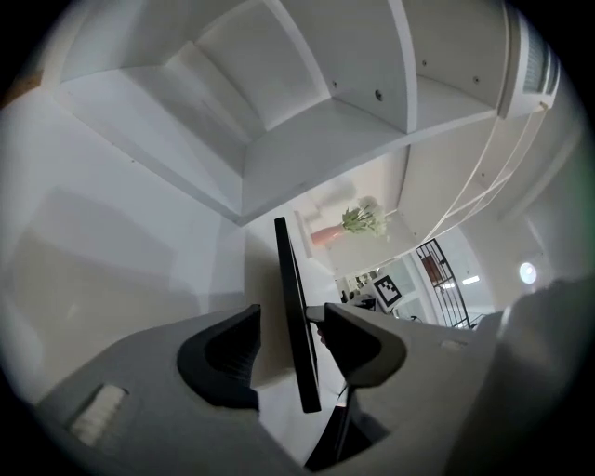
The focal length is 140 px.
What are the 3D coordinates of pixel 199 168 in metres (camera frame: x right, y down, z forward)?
(-0.114, -0.080, 0.138)

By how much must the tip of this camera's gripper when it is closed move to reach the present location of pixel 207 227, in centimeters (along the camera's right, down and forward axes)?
(-10.6, -6.3, 3.2)

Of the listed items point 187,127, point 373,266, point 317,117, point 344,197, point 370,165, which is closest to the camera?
point 187,127

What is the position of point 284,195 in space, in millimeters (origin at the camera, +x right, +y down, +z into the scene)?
(-13, -49, 167)

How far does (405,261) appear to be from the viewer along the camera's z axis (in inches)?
141.09

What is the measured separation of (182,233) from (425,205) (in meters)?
0.737

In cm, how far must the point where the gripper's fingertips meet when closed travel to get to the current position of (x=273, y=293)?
11.5

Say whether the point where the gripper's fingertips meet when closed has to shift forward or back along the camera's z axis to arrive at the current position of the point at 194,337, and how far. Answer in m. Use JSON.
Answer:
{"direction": "back", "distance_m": 0.065}

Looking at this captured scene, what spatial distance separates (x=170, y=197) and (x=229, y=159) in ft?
0.450

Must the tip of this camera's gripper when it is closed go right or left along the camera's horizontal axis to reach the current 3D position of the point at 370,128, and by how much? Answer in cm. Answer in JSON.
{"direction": "right", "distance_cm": 8.8}

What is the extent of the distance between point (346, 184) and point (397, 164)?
0.775 feet

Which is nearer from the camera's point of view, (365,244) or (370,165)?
(370,165)

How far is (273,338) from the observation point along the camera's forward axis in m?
0.168

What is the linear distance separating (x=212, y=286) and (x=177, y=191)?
0.342 feet

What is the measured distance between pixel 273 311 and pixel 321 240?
39.0 cm

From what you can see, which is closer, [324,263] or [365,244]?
[324,263]

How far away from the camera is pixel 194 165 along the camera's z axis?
13.2cm

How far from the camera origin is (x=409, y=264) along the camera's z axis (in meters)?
3.505

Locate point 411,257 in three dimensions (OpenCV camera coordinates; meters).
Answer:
(3.514, 0.640, 3.542)

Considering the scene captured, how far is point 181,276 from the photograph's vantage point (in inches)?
3.75

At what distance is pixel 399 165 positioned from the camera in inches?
18.09

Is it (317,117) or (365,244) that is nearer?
(317,117)

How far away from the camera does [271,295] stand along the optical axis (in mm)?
203

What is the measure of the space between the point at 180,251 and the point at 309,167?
6.49 inches

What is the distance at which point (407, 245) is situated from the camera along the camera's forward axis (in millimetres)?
649

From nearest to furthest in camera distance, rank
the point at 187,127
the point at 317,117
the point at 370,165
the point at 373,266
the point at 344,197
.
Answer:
the point at 187,127 → the point at 317,117 → the point at 370,165 → the point at 344,197 → the point at 373,266

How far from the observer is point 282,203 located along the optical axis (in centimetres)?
17.5
